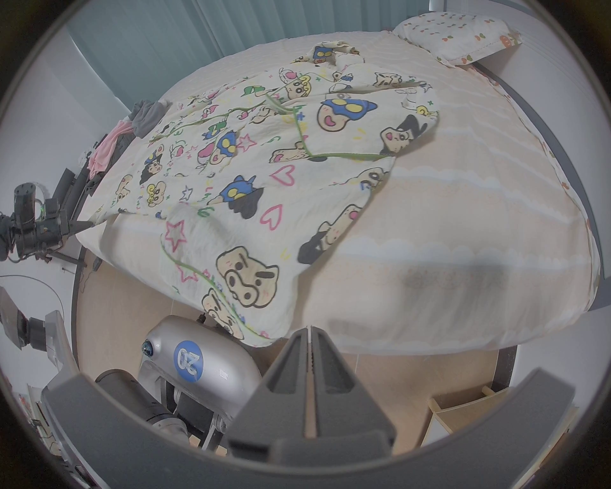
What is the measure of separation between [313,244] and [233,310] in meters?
0.082

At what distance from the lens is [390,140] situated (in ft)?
0.433

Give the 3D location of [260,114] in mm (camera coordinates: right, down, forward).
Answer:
(-55, -157, 164)

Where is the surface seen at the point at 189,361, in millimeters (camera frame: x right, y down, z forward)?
(-264, 268, 278)

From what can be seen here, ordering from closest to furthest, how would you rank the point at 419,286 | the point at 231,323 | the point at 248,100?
the point at 419,286 → the point at 231,323 → the point at 248,100

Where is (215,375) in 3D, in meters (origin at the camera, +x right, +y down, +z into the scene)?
(-0.188, 0.276, 0.263)

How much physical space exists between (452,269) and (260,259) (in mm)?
147

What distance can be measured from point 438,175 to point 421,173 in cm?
1.9

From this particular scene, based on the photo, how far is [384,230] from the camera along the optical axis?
117 millimetres

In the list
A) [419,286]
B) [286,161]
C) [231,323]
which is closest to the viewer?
[419,286]

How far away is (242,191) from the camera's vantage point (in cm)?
14.4

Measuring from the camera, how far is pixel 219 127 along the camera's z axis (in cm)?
19.6

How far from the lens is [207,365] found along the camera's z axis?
27.2 cm

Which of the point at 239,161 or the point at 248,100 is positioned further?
the point at 248,100

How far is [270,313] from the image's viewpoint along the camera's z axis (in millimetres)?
113

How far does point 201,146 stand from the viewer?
7.45 inches

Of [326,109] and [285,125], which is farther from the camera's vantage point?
[285,125]

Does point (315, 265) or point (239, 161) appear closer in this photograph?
point (315, 265)

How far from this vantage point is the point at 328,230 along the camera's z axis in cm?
12.3

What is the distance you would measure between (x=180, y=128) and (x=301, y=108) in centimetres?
29.6

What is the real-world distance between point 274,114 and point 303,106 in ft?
0.159

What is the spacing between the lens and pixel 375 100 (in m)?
0.151

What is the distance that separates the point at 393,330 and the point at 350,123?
177mm
